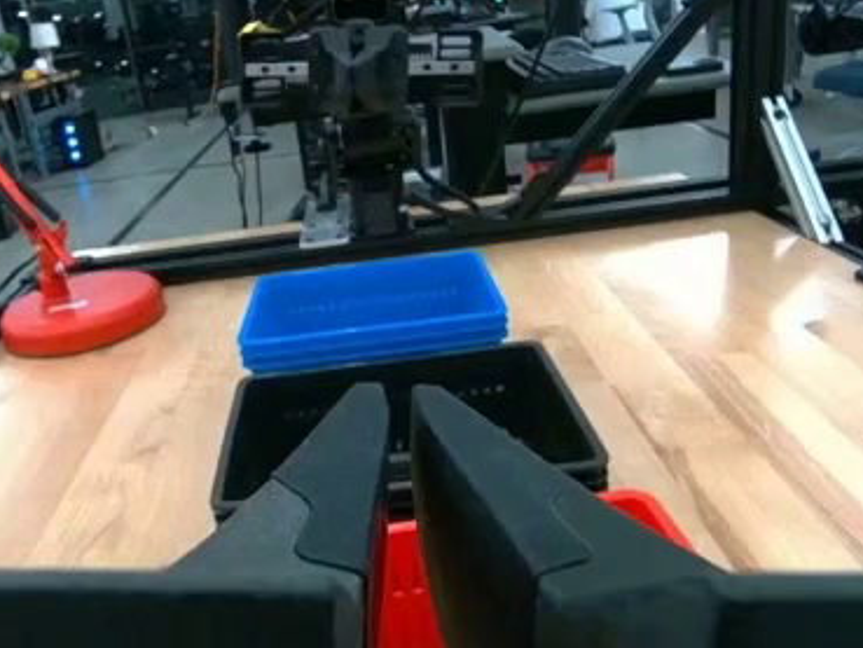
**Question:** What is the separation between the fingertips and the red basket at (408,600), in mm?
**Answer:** 174 mm

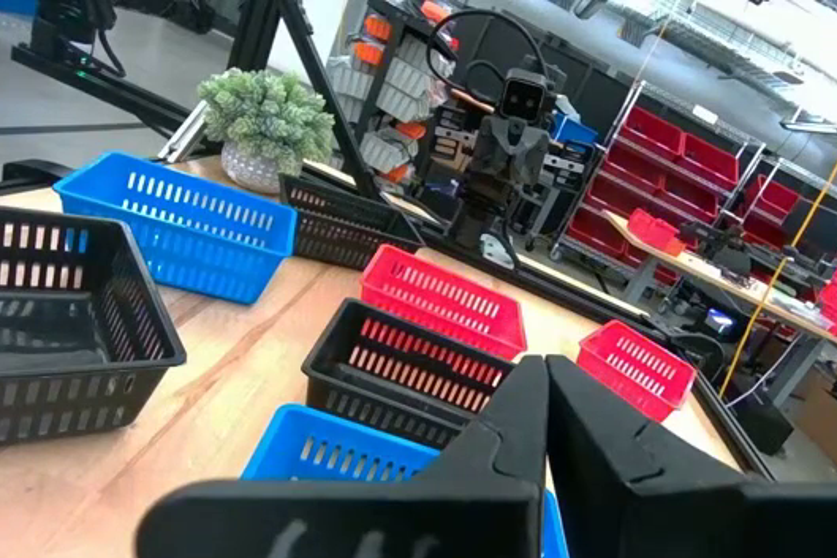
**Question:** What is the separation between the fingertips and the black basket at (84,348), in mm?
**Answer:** 312 mm

